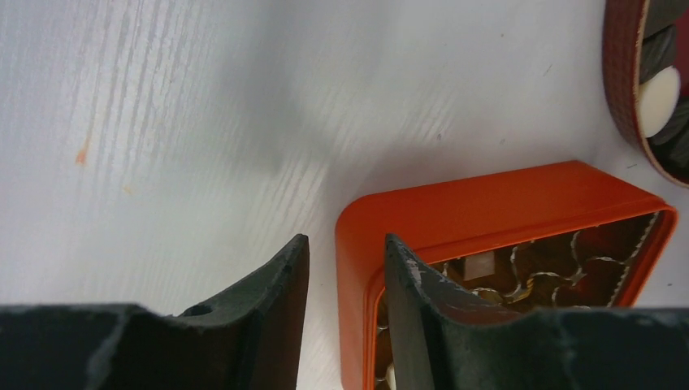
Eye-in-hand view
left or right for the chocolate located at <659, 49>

right

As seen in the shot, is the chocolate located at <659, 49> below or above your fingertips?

above

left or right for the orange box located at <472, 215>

right

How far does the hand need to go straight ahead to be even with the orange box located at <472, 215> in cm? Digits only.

2.2

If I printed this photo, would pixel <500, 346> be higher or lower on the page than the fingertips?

lower

